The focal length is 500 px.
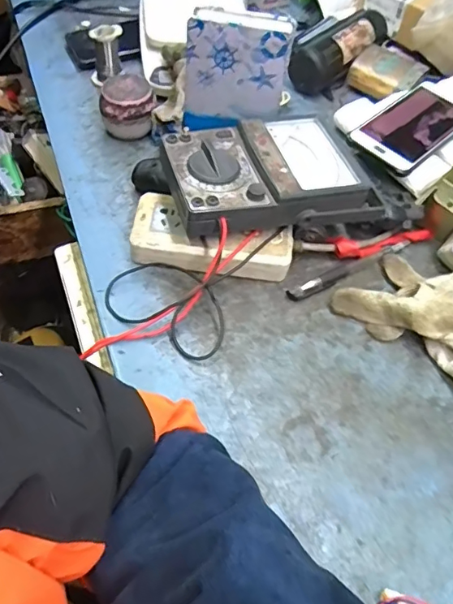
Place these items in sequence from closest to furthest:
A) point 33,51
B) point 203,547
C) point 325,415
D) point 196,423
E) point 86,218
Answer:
point 203,547 < point 196,423 < point 325,415 < point 86,218 < point 33,51

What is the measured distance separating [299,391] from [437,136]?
1.112 feet

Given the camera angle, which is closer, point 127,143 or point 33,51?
point 127,143

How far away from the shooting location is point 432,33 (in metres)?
0.611

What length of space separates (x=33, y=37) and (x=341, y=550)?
2.475 feet

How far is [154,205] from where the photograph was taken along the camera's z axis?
1.573ft

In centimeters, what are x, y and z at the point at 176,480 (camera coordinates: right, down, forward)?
(-2.6, 9.0, 25.4)

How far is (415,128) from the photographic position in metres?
0.574

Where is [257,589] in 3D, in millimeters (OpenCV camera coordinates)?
(12, 118, 210)

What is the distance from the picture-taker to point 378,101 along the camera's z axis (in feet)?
2.033

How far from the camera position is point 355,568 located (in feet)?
1.150

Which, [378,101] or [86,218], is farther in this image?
[378,101]

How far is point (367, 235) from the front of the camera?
0.523 m

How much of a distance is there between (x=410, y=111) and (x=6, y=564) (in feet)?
1.930

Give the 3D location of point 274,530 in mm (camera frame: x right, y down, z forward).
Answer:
(23, 112, 250)

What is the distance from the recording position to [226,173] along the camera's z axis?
448mm

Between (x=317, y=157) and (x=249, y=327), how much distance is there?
0.572ft

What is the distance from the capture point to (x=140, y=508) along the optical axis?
247 mm

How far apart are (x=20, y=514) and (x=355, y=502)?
0.255 meters

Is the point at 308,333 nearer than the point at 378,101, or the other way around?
the point at 308,333

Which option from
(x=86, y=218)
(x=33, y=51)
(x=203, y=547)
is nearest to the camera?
(x=203, y=547)

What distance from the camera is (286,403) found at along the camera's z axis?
41.6 centimetres

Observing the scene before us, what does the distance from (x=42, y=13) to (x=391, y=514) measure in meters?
0.796
